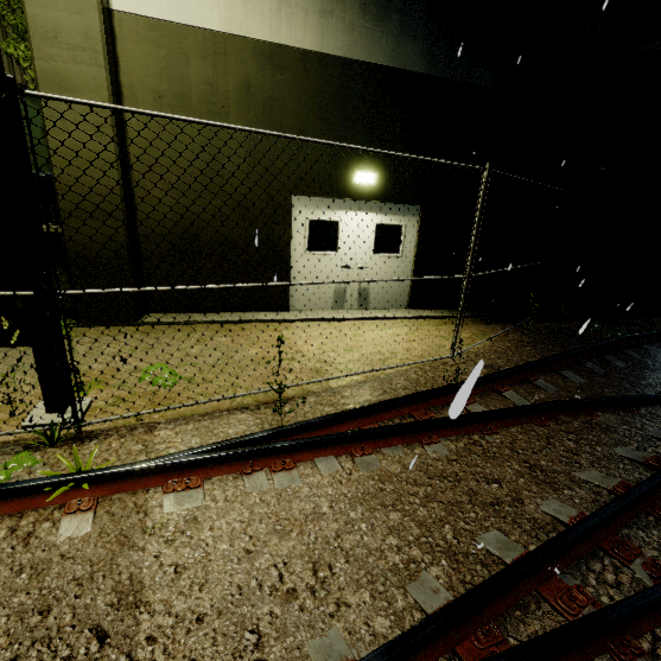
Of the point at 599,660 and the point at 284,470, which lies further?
the point at 284,470

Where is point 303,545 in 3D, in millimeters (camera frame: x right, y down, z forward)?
(-191, 1547, 2688)

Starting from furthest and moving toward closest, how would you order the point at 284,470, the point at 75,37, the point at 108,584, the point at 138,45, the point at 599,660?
the point at 138,45, the point at 75,37, the point at 284,470, the point at 108,584, the point at 599,660

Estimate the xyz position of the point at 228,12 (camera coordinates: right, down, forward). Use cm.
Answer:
(-172, -539, 670)

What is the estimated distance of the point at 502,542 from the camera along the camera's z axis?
108 inches

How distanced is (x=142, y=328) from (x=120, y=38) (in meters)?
4.77

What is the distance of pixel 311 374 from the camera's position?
5.82 metres

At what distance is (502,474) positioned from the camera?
3504 mm

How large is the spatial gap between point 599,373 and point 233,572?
20.1ft

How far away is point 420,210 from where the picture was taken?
28.9ft

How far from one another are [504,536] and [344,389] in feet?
8.95

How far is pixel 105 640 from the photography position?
208 cm

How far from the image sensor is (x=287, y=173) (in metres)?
7.76

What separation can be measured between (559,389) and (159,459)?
5.13 m

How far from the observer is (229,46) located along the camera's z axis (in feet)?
22.5

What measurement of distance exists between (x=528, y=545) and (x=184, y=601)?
2.41 meters

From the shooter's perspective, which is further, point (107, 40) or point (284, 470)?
point (107, 40)

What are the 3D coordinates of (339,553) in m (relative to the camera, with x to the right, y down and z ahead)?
(0.07, 1.58, 2.64)

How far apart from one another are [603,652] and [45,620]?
10.4ft

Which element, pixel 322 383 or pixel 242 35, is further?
pixel 242 35

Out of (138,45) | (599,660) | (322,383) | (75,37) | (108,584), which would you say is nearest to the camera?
(599,660)

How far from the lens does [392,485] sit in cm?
331

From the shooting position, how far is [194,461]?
3.21 meters
